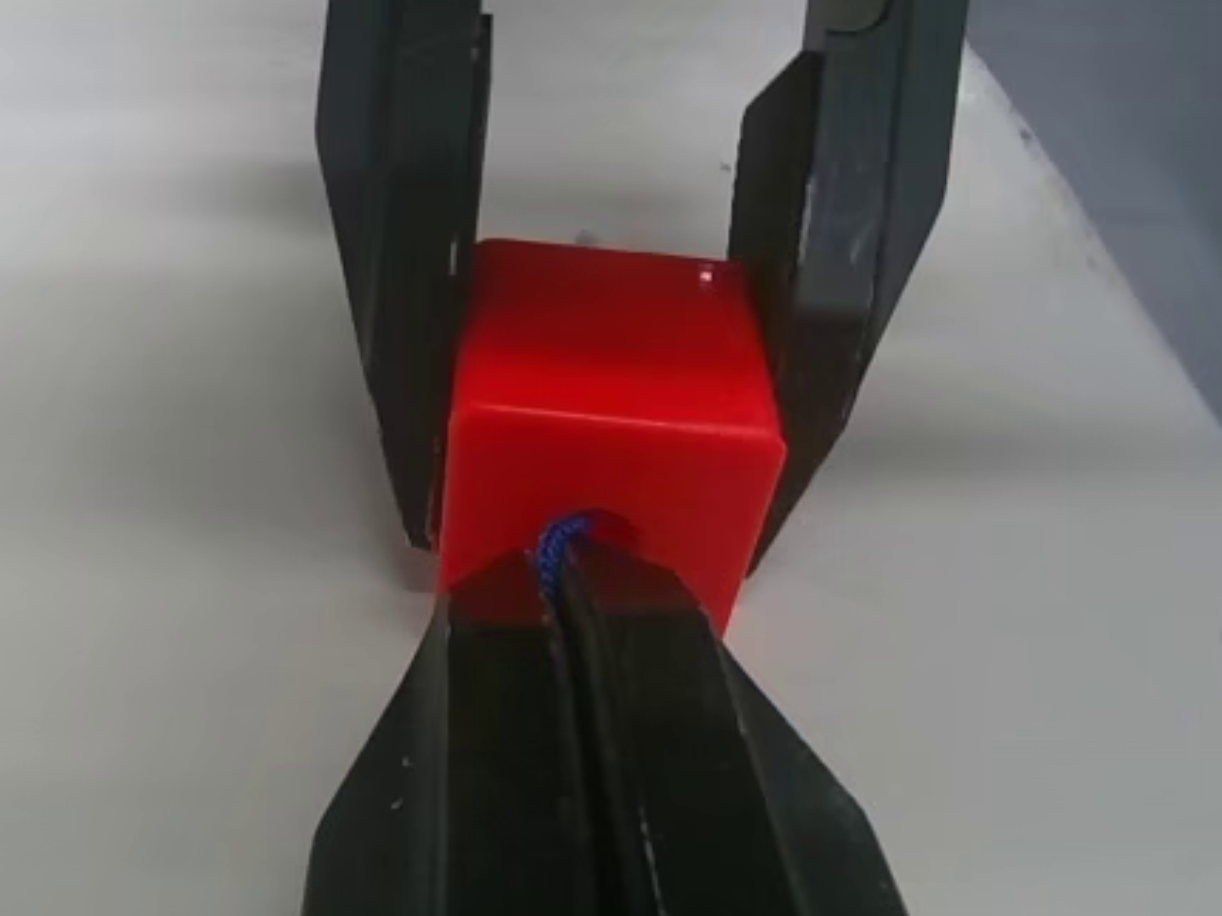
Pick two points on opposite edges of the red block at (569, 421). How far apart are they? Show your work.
Real span ≈ 2.9 cm
Edges: (454, 404), (784, 455)
Apparent span = √((784 − 454)² + (455 − 404)²) = 334 px
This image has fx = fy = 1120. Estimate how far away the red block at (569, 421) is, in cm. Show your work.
Distance from the camera = focal length × real span ÷ apparent span = 1120 × 2.9 ÷ 334 = 9.7 cm
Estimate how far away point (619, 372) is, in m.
0.103
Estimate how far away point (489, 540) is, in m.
0.107
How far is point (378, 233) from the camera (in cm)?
10.5
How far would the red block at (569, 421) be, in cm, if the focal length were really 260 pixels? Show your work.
Distance from the camera = focal length × real span ÷ apparent span = 260 × 2.9 ÷ 334 = 2.3 cm
